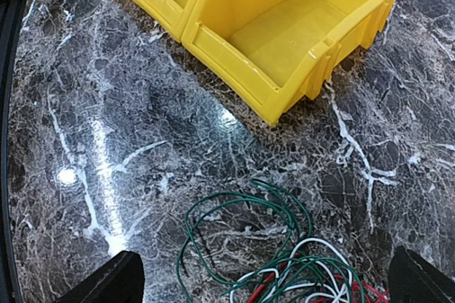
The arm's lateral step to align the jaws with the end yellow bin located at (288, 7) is 2.4 cm to the right.
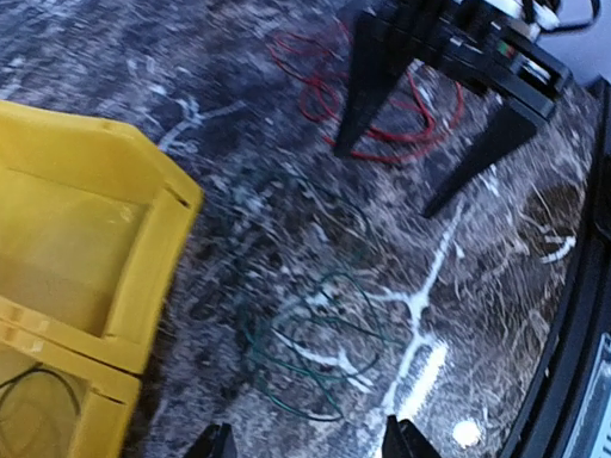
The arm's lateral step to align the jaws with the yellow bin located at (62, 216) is 17.1 cm to the left.
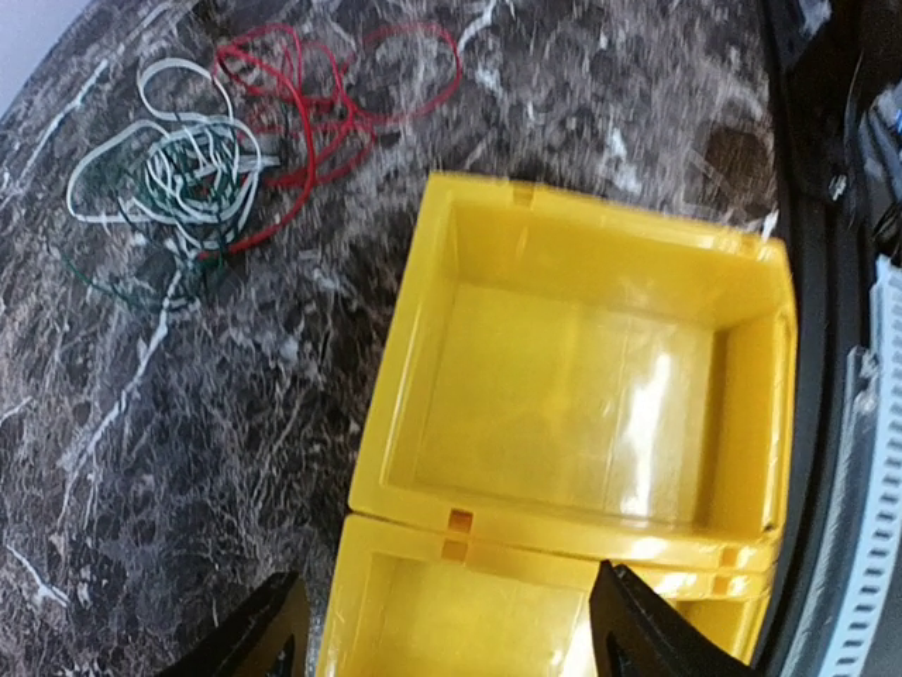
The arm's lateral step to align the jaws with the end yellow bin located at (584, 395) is 6.4 cm to the right.
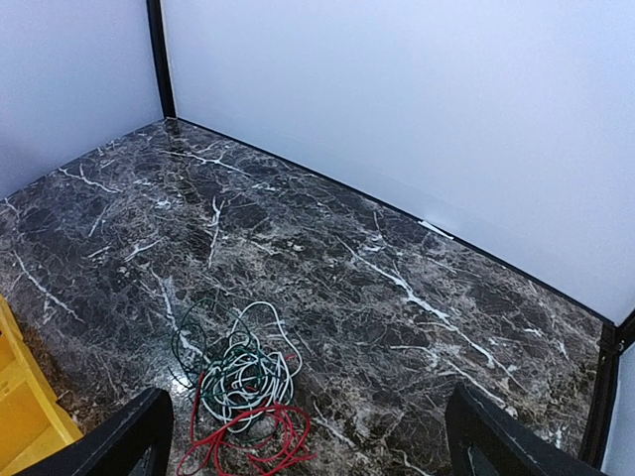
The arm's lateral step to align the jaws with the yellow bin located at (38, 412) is 28.0 cm to the left.
